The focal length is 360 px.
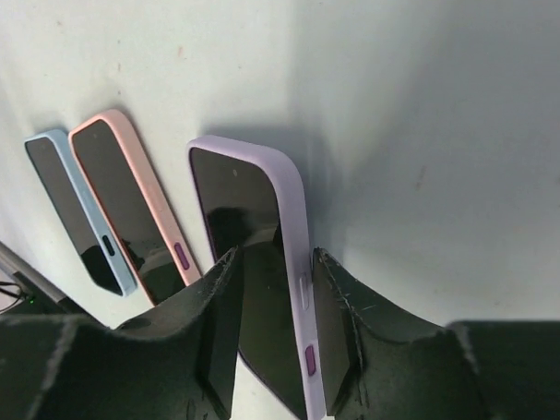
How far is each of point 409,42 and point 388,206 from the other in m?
0.055

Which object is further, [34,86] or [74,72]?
[34,86]

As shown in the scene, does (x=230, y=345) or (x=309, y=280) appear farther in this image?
(x=309, y=280)

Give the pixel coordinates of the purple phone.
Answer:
[249, 267]

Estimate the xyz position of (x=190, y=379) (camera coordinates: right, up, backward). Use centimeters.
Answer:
(-1.6, -3.0, -6.3)

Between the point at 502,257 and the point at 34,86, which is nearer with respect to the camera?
the point at 502,257

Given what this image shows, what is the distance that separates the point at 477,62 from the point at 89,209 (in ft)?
0.915

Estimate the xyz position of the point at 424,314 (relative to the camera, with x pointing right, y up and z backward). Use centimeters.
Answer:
(5.7, -4.1, -14.2)

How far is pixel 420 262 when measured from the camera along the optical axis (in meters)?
0.133

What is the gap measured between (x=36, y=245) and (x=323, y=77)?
0.499m

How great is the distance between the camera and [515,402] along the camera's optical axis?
30 millimetres

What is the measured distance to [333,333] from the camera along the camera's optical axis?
3.57 inches

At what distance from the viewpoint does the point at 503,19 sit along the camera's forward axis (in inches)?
3.50

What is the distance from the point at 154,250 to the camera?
0.238 meters

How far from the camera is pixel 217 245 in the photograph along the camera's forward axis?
0.186m

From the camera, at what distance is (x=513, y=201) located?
105 mm

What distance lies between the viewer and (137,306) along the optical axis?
1.110 feet

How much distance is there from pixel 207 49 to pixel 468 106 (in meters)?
0.105
